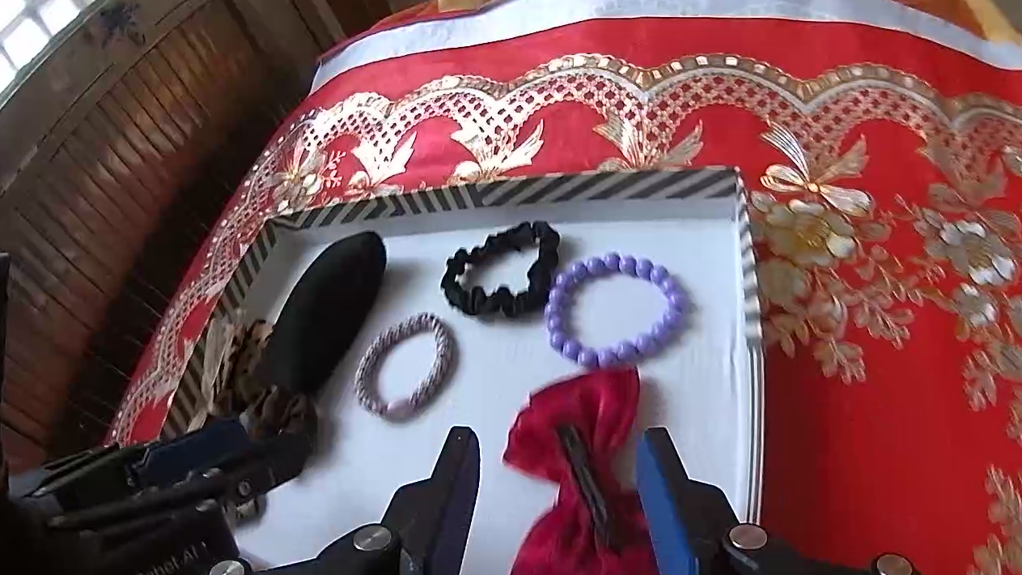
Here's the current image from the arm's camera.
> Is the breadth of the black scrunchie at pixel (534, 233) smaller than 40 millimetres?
nope
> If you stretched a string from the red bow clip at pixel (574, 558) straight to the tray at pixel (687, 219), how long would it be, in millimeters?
179
